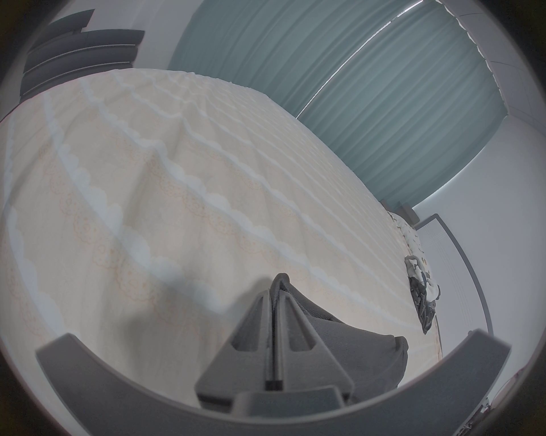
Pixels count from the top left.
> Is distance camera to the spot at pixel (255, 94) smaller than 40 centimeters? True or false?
False
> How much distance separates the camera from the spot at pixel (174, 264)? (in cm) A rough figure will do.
8 centimeters
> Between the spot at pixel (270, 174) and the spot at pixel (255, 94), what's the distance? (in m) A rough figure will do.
0.78 meters
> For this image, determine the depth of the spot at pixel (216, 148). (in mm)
178 millimeters
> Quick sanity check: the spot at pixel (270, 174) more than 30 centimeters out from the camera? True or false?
False
